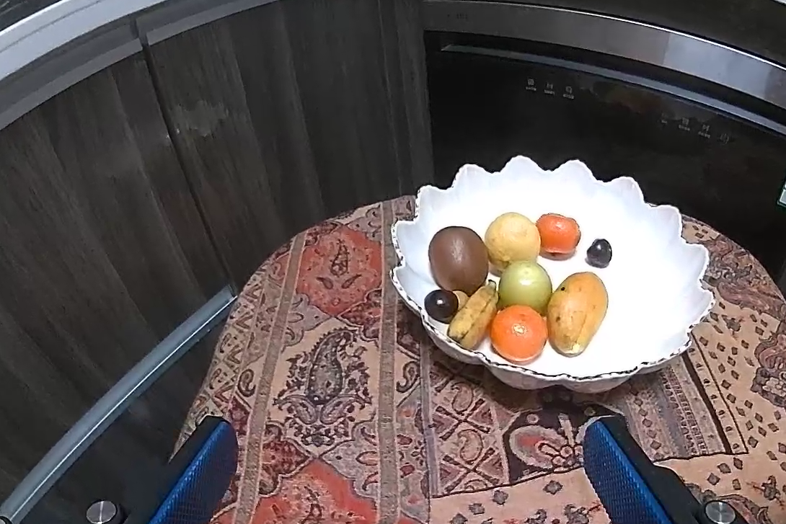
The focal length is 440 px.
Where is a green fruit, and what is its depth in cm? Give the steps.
Pixel: (524, 285)
Edges: (499, 281), (552, 289)
Apparent size = √((552 - 499)² + (289 - 281)²) = 54 px
Physical size ≈ 4.6 cm
Distance from the camera = focal length · physical size / apparent size = 440 · 4.6 / 54 = 37.5 cm
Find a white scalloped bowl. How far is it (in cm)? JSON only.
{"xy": [661, 303], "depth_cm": 35.7}
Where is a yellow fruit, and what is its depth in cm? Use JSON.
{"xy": [513, 237], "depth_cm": 39.1}
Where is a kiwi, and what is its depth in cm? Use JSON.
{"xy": [458, 258], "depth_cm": 38.2}
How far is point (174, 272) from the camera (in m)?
0.46
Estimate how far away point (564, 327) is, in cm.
33.9
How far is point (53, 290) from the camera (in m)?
0.33
